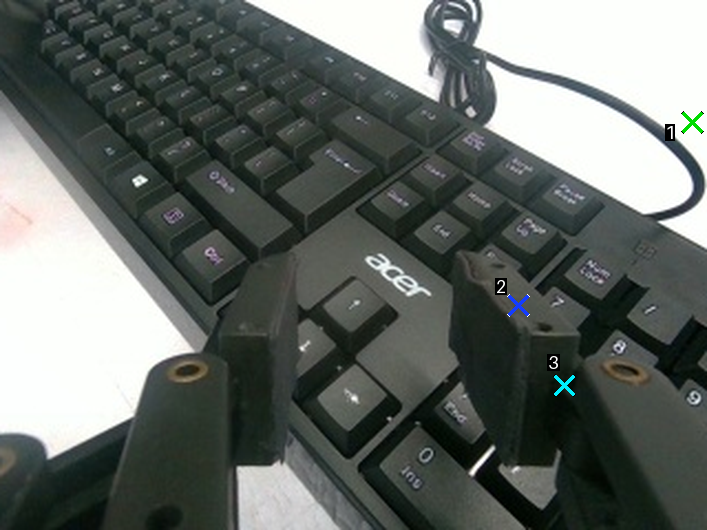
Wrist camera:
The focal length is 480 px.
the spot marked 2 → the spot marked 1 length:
20.5 cm.
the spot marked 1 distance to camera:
22.3 cm.
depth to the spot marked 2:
7.8 cm.
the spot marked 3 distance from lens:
7.3 cm.
